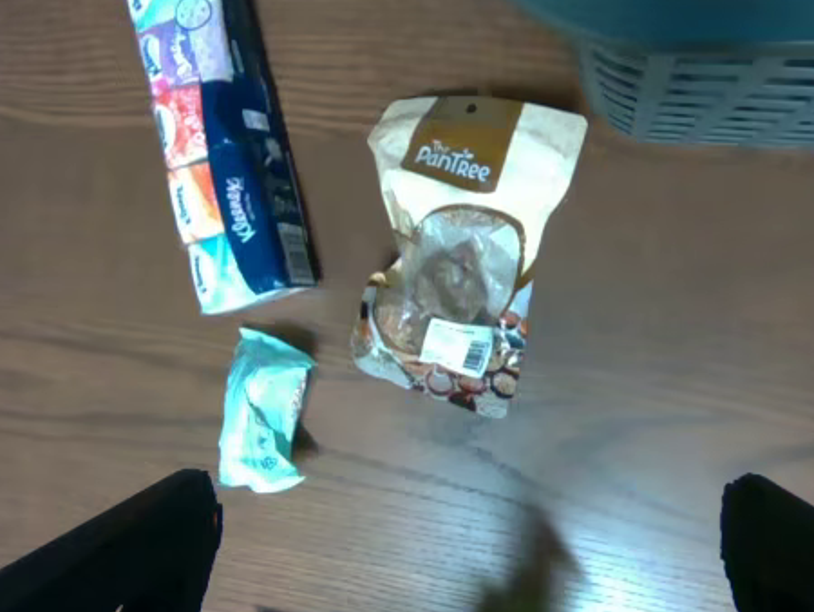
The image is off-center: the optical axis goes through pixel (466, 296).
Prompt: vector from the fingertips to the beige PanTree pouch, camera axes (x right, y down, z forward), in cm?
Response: 0.7, -12.6, 29.5

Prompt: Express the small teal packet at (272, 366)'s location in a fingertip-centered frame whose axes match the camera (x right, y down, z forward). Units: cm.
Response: -13.9, 1.7, 32.6

